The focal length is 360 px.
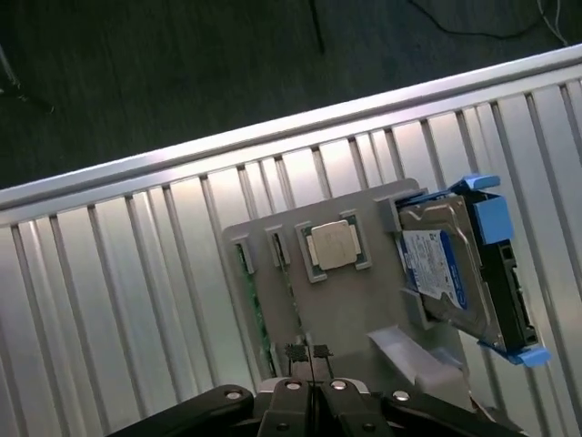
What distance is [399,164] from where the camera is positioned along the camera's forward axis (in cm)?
37.9

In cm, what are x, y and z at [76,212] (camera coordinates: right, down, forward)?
(-21.9, -1.0, 36.4)

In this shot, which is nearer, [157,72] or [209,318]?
[209,318]

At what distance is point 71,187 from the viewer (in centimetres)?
36.5

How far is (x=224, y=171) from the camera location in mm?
371

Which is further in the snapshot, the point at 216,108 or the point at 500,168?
the point at 216,108

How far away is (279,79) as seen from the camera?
1.239 m

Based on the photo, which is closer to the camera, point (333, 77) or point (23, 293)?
point (23, 293)

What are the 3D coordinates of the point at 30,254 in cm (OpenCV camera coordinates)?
(-26.5, 3.2, 36.1)

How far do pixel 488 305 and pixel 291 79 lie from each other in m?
1.163

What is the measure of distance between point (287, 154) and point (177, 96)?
99.6 cm

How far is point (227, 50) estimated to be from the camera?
1.239 meters

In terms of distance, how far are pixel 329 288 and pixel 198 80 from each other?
108.8 cm

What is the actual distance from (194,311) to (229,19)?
1.199 m

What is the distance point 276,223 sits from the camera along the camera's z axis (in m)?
0.363

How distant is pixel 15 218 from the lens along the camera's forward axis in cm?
36.1

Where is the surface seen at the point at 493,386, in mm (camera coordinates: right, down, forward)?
(215, 174, 375)

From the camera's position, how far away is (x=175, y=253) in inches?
14.43

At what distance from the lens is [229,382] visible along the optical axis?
14.32 inches

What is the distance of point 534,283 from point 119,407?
0.451 m

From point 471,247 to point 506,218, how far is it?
26 mm
